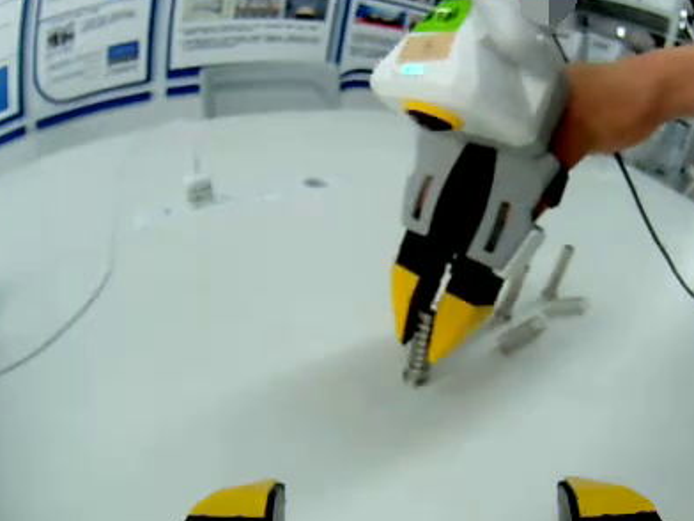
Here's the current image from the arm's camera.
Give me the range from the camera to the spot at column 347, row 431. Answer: 0.202 m
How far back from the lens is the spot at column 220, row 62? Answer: 1.774 m
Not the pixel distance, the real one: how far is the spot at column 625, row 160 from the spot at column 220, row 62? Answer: 2.422 m
